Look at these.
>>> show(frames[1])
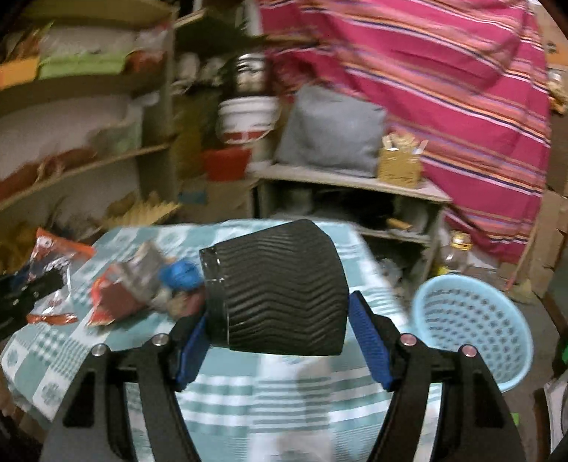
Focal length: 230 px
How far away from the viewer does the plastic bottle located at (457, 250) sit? Around 90.4cm.
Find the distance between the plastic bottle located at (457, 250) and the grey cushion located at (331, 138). Around 82.6cm.
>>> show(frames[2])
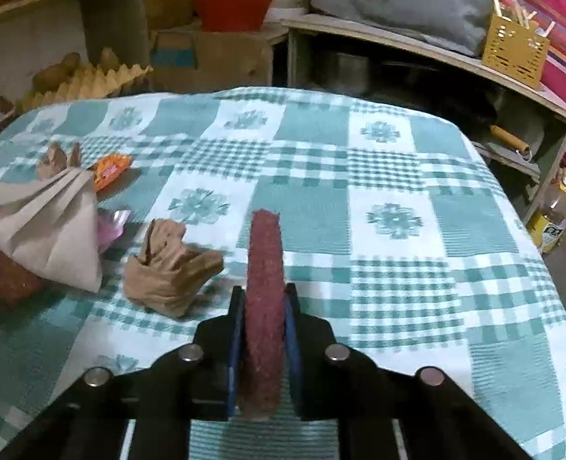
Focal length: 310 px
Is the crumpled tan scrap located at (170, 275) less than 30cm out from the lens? Yes.
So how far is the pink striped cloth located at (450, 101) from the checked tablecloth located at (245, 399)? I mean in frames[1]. Around 136.0cm.
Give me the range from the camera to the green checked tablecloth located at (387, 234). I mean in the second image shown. Around 23.1cm.
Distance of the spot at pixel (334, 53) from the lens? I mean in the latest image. Around 71.3cm.
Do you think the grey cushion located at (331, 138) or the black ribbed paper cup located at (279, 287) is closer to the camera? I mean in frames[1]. The black ribbed paper cup.
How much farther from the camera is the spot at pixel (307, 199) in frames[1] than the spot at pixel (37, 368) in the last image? 86.4cm.
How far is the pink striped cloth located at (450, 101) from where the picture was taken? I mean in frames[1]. Around 79.2cm.
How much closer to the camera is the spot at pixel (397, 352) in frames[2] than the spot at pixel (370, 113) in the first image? 59.0cm.
